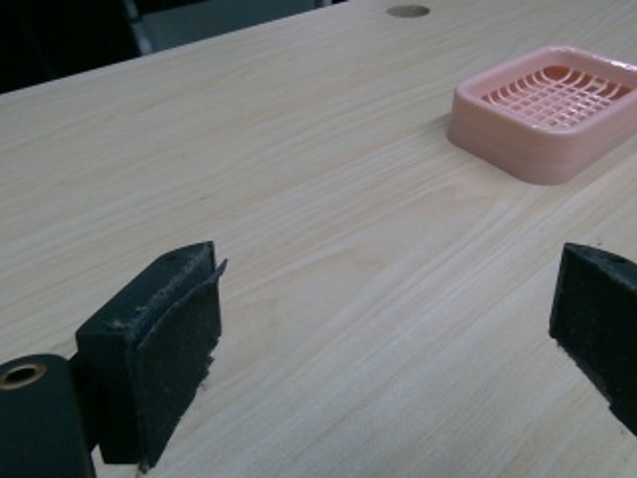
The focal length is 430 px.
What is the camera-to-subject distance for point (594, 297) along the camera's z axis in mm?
79

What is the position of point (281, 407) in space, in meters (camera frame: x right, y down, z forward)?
(-0.014, 0.064, 0.165)

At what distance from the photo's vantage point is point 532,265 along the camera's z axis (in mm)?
202

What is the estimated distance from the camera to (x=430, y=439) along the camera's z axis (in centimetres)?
15.1

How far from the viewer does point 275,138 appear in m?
0.303

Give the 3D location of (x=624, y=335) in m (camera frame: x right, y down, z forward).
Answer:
(0.054, 0.017, 0.073)

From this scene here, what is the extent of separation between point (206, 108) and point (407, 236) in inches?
8.04

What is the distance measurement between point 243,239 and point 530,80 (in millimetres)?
237

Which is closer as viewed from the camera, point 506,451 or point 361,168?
point 506,451

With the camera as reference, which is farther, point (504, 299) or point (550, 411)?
point (504, 299)

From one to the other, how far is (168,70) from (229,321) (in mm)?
297

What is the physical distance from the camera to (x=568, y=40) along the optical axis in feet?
1.292

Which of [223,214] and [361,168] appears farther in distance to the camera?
[361,168]

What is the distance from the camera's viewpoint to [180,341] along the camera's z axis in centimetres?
7.6

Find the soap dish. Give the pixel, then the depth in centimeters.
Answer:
(554, 108), 27.8 centimeters

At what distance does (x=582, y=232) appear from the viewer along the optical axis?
21.5 centimetres

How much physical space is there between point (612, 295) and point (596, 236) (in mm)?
165

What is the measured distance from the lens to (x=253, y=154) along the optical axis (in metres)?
0.292
